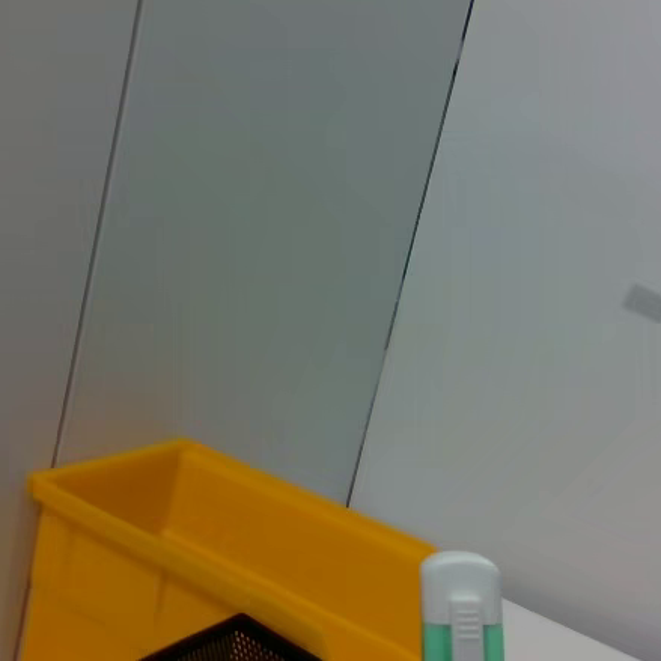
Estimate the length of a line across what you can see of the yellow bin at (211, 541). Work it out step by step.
Actual size ≈ 21.5 cm
Edges: (36, 551), (432, 551)
Size in pixels = 432 − 36 = 396 px
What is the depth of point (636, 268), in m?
0.728
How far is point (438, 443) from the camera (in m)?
0.818
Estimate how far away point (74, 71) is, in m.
0.446
